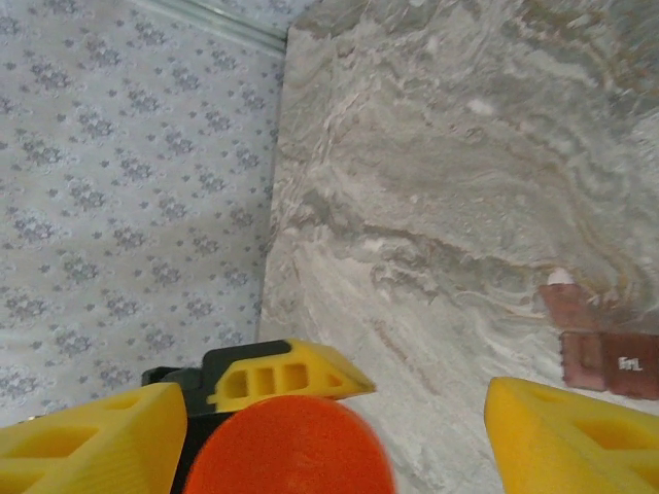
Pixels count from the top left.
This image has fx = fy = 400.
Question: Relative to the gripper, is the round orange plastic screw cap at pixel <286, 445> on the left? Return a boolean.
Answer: True

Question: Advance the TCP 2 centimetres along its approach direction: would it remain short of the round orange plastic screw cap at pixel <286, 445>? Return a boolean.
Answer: False

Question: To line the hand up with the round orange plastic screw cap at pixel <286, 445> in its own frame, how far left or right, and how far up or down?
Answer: 1.3 centimetres left and 2.3 centimetres down

